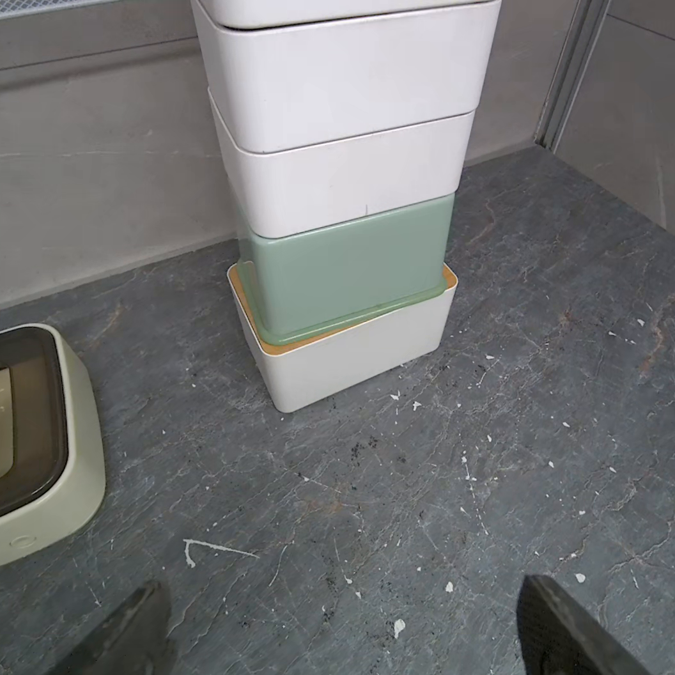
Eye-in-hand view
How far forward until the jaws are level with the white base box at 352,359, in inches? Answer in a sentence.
Counting only the direction the gripper points, the white base box at 352,359 is ahead of the jaw tips by 13.0 inches.
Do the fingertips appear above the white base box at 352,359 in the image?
No.
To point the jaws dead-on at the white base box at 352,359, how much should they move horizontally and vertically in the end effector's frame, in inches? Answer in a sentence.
The sideways and vertical offset from the gripper's axis to the white base box at 352,359 is 0.2 inches to the right and 4.0 inches down.
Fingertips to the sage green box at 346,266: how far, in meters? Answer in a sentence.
Distance from the claw tips to the sage green box at 346,266 is estimated at 0.292 meters.
